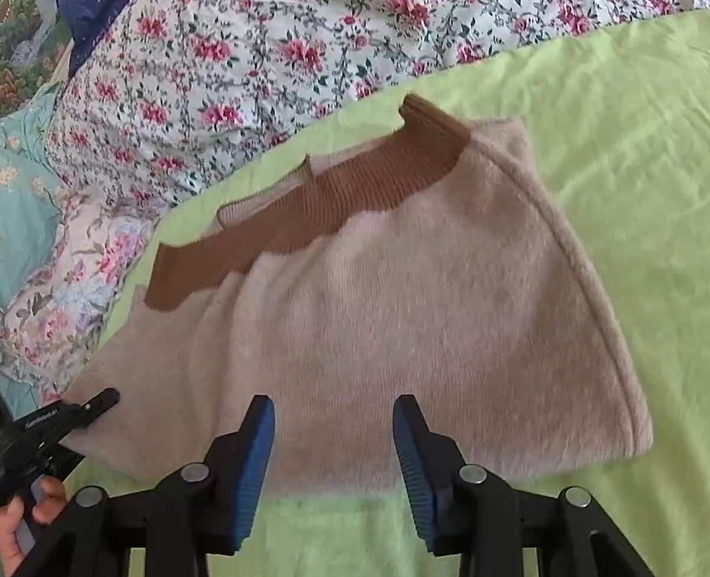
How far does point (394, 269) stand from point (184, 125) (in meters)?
0.417

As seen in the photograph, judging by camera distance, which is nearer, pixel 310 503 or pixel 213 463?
pixel 213 463

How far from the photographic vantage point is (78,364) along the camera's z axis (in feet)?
1.629

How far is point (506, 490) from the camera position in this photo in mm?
68

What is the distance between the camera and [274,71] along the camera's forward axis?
404mm

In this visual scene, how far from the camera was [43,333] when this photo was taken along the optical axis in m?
0.466

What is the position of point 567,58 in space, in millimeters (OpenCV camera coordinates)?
(217, -234, 264)

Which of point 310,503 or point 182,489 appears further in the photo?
point 310,503

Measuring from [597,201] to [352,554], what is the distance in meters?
0.244

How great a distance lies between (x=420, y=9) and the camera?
0.306m

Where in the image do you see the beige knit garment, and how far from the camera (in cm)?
(365, 324), 20.8 cm

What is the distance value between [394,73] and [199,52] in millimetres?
247

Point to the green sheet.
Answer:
[691, 218]

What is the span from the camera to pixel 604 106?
0.210 metres

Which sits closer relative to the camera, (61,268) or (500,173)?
(500,173)

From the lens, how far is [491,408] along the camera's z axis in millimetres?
150

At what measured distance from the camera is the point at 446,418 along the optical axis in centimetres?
15.9

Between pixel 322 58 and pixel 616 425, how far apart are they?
0.450 metres

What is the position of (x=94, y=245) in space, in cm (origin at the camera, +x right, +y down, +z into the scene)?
(-47.3, -8.8, 53.7)
